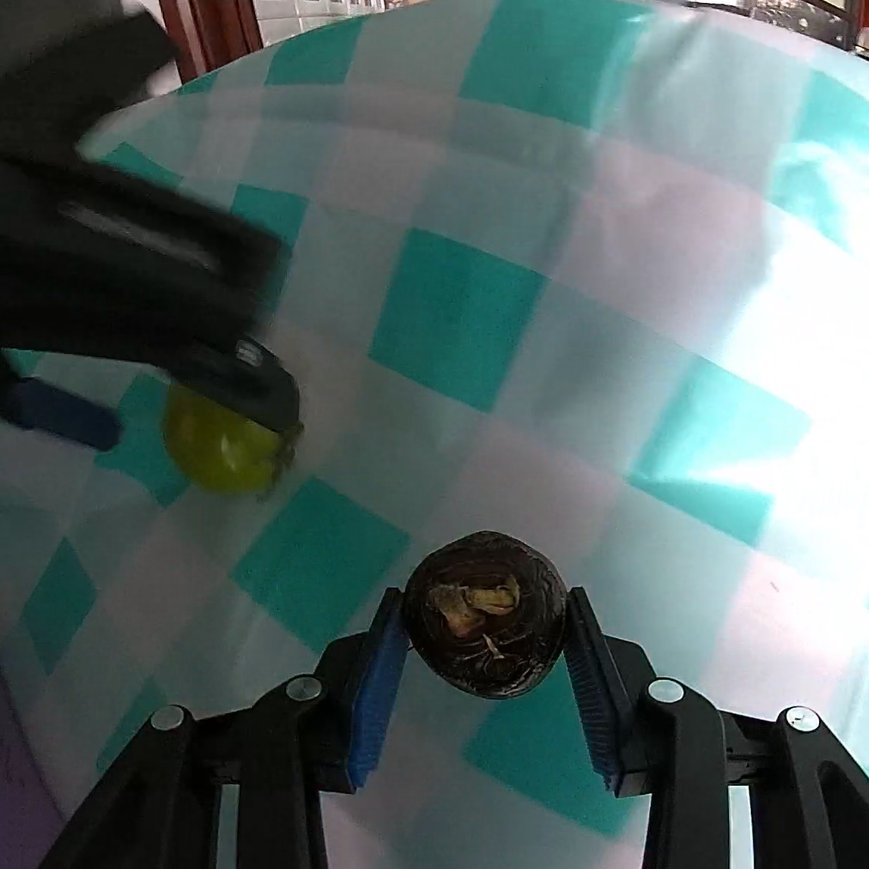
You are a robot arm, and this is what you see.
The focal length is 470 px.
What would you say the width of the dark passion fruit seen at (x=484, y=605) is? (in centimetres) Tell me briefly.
The width across the dark passion fruit seen at (x=484, y=605) works out to 4.0 cm.
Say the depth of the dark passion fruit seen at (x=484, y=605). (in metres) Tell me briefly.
The range from the camera to the dark passion fruit seen at (x=484, y=605) is 0.101 m.
